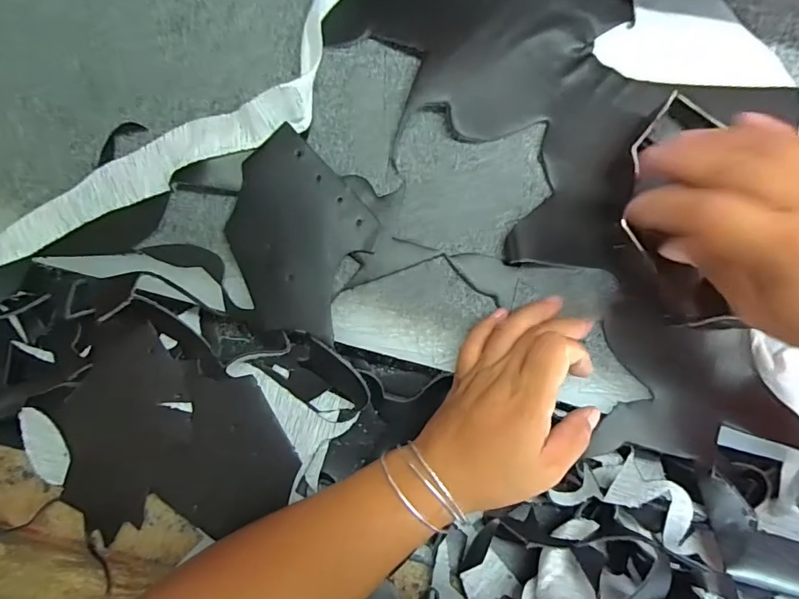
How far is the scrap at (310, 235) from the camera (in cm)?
33.2
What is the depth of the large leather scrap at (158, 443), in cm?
35.5
